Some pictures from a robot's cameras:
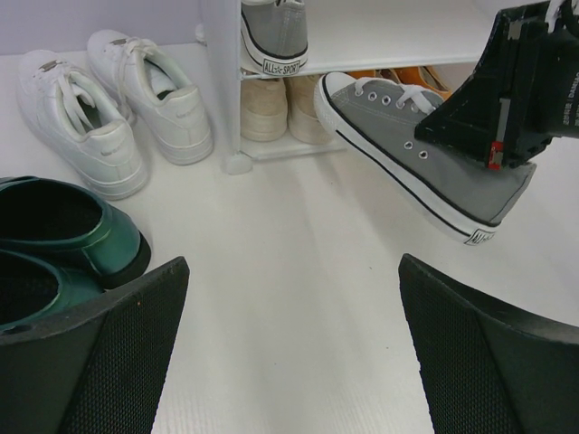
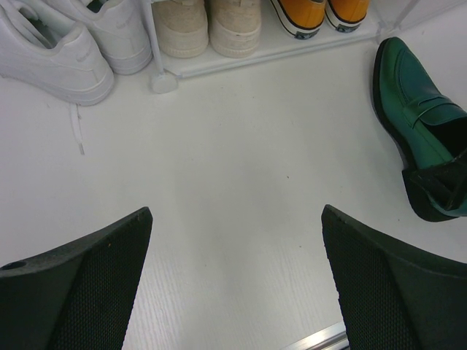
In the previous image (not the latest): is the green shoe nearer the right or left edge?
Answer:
left
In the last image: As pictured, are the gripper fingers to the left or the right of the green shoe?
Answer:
left
